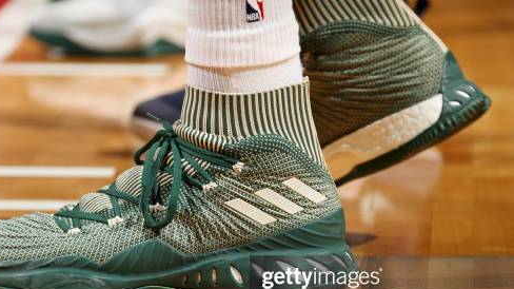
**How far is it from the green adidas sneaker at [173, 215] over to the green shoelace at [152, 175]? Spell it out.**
Four centimetres.

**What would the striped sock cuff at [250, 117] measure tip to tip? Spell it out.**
Ten centimetres.

